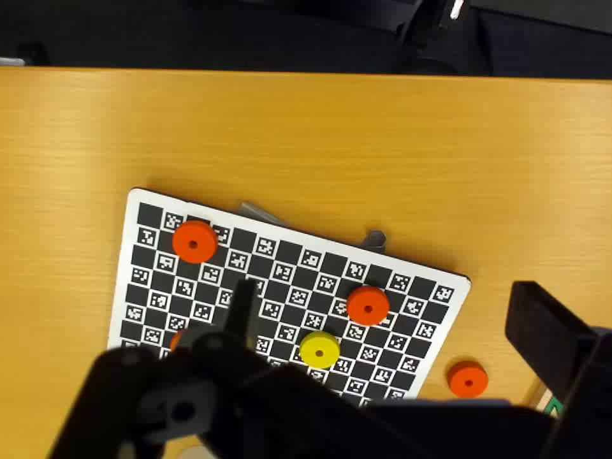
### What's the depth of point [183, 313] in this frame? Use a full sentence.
Seen from the camera, point [183, 313] lies at a depth of 16.7 in.

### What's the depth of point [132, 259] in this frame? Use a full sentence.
Seen from the camera, point [132, 259] lies at a depth of 15.9 in.

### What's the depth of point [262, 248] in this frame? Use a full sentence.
Seen from the camera, point [262, 248] lies at a depth of 15.6 in.

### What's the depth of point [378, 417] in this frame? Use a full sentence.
Seen from the camera, point [378, 417] lies at a depth of 3.5 in.

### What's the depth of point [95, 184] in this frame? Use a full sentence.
Seen from the camera, point [95, 184] lies at a depth of 15.7 in.

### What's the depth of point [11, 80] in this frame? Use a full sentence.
Seen from the camera, point [11, 80] lies at a depth of 14.6 in.

